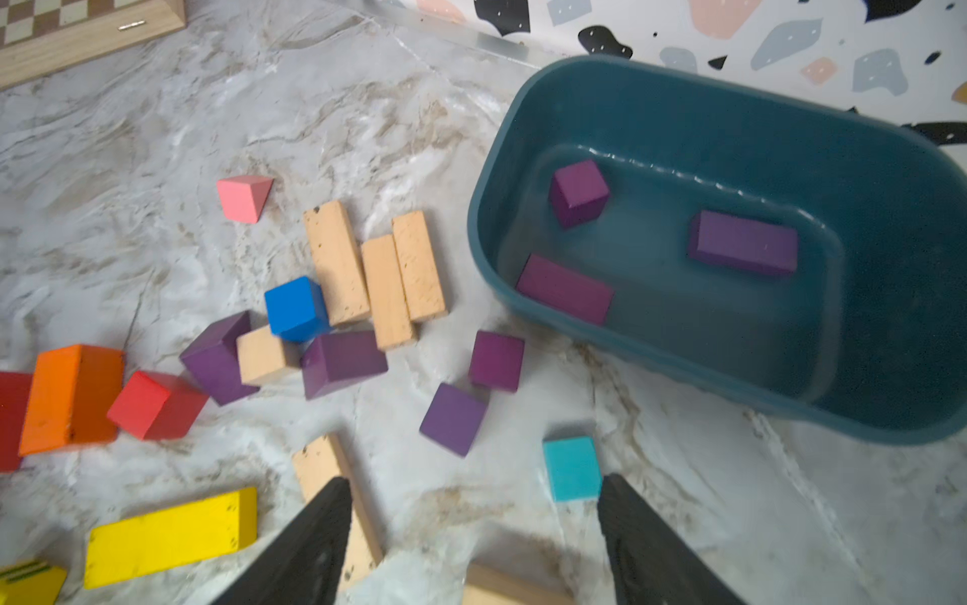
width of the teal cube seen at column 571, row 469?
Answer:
About 0.029 metres.
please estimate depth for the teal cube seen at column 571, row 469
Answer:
About 0.193 metres.
